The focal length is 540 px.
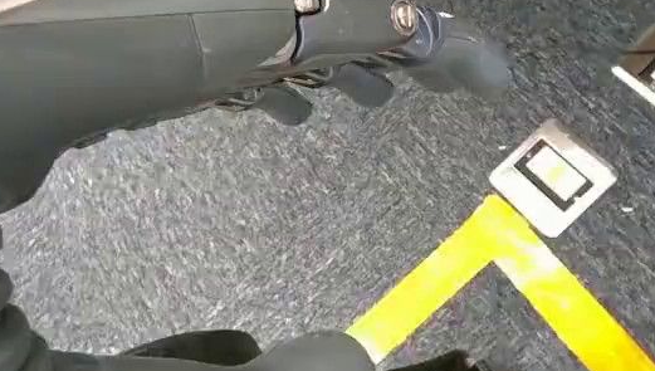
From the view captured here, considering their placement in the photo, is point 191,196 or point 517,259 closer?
point 517,259

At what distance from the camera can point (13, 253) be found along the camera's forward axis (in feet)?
3.292

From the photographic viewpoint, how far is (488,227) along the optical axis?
0.705 m

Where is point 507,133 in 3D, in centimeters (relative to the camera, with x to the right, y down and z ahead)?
(24.8, -7.1, 73.1)

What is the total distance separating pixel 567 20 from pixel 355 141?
345mm

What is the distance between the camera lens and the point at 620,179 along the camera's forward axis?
2.162 ft

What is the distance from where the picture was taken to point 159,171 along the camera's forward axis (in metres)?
0.934

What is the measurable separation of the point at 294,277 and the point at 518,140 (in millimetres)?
371

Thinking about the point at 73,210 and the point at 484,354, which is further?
the point at 73,210

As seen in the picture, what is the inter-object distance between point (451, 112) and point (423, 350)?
0.334 meters

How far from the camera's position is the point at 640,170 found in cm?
65.2

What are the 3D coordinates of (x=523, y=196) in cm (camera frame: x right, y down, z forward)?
(26.1, 1.5, 69.9)

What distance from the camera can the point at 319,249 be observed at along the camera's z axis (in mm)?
789

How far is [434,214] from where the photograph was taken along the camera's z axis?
739 mm

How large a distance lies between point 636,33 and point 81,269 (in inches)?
36.47

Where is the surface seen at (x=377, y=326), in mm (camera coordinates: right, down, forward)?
(69, 192, 725)

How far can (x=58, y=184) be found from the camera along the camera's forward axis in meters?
1.009

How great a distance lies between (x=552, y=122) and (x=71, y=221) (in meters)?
0.801

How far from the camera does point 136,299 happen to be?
883 mm
